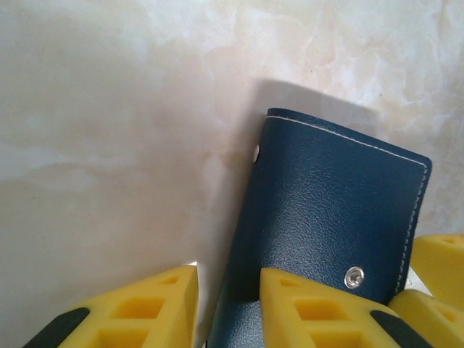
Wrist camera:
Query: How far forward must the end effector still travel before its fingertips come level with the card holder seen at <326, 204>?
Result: Something like 15 mm.
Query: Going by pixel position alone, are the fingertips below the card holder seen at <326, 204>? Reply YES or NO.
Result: YES.
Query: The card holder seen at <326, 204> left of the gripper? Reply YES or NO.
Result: NO
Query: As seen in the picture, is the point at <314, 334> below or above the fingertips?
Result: In the picture, the point at <314, 334> is below the fingertips.
